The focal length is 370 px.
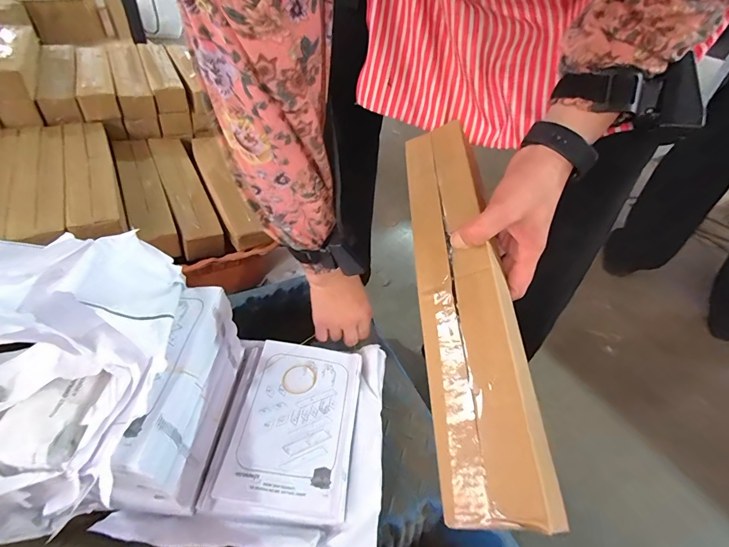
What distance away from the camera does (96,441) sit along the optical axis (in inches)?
12.39

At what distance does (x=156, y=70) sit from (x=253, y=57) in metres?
1.197

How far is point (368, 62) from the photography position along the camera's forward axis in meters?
0.469

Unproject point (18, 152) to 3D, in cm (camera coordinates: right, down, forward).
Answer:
(-68.9, -24.2, 73.1)

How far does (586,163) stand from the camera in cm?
34.1

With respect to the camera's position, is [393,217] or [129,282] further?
[393,217]

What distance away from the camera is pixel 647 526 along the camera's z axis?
67.9 centimetres

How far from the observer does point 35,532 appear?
0.377 m

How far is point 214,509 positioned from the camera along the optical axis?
0.408 meters

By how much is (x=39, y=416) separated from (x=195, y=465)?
6.21 inches

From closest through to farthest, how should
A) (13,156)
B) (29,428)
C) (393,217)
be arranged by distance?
(29,428)
(13,156)
(393,217)

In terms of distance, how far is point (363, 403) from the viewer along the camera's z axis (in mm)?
503

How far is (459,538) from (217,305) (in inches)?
17.25

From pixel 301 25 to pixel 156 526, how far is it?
49.0cm

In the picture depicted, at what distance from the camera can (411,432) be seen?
0.527 meters

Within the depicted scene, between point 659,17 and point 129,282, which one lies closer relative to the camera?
point 659,17

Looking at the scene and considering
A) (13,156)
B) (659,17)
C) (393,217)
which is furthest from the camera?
(393,217)

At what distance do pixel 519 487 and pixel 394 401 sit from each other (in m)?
0.316

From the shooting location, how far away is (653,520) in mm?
686

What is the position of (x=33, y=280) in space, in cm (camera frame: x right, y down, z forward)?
(-33.7, 0.7, 37.4)

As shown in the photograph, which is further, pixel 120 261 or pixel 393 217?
pixel 393 217

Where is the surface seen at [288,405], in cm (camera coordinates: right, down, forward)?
(-10.1, 17.6, 49.0)

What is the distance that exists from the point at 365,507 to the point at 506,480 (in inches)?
9.02
